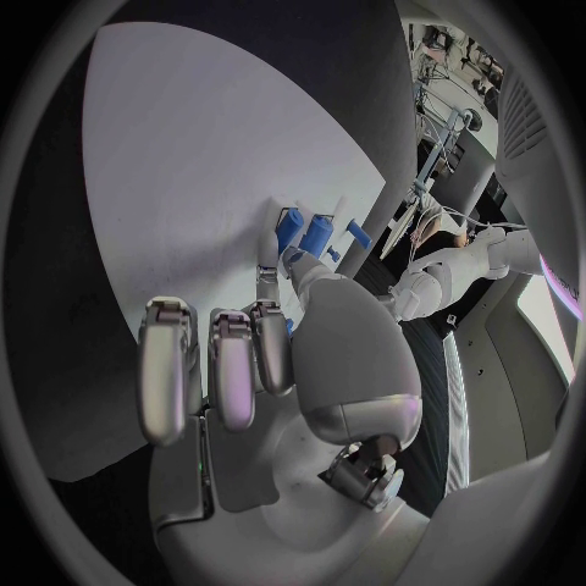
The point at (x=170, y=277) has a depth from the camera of 93 millimeters.
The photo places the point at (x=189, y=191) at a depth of 72 millimeters.
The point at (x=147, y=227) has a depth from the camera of 64 millimeters.
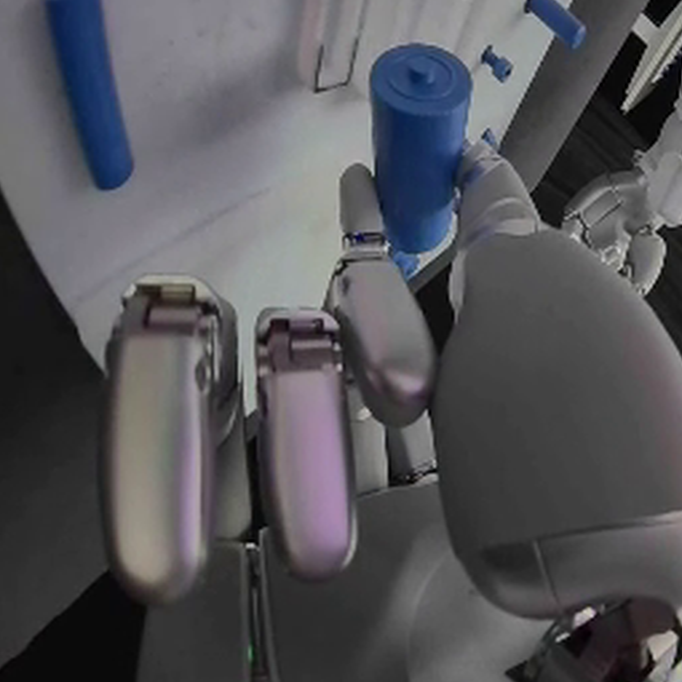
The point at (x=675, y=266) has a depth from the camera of 1207 millimeters.
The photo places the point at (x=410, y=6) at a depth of 118 millimeters.
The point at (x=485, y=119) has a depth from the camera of 265 millimeters.
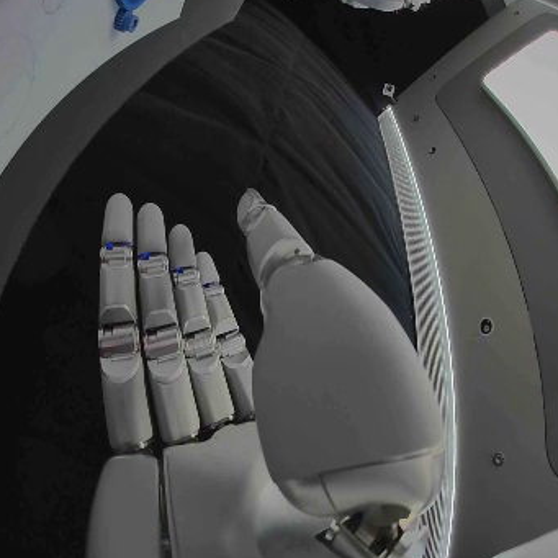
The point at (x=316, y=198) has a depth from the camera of 1048 millimeters.
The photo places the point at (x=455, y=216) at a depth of 1419 millimeters.
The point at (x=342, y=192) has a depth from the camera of 1255 millimeters.
